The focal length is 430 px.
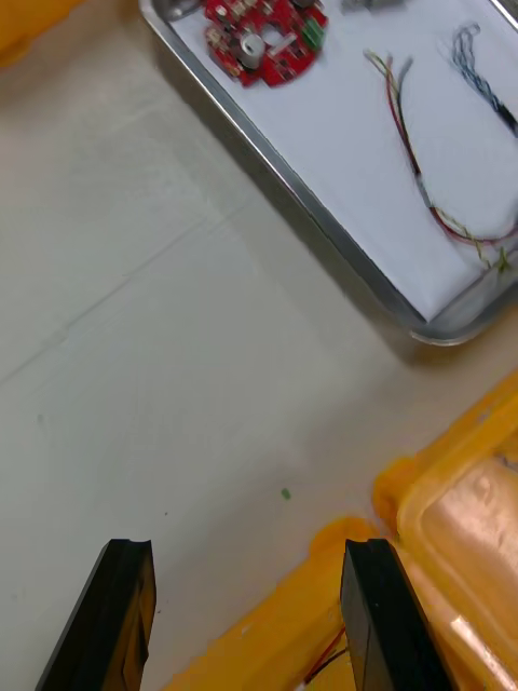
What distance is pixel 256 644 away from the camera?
23.1 centimetres

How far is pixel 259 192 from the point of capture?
1.042 feet

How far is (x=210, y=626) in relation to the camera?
0.292 m

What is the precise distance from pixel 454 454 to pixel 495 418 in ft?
0.109

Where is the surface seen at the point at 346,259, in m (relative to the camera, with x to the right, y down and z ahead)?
(0.070, -0.062, 0.308)

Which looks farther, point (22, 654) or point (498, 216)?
point (498, 216)

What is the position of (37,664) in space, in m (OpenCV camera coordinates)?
(-0.145, 0.217, 0.287)

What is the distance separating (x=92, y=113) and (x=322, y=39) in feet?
0.598

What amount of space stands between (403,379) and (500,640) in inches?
6.39

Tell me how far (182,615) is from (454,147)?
39.9 centimetres

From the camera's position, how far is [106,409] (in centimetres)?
30.0

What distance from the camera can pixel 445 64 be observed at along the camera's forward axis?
0.332 m

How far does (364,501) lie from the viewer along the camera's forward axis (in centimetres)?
30.3

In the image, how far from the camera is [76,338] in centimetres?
30.3

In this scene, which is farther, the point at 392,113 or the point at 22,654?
the point at 392,113

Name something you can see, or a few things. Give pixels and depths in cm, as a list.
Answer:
- shiny metal tray (358, 193): 32.1 cm
- round red circuit board (264, 40): 32.3 cm

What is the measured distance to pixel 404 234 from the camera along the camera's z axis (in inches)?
12.60
